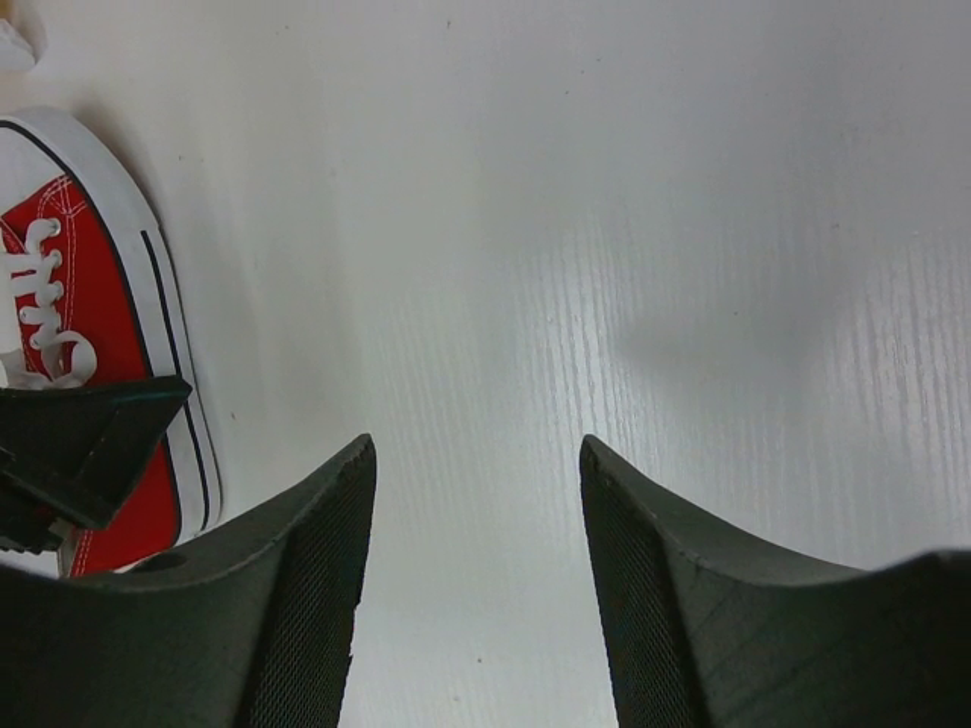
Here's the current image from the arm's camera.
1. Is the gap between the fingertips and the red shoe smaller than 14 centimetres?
Nope.
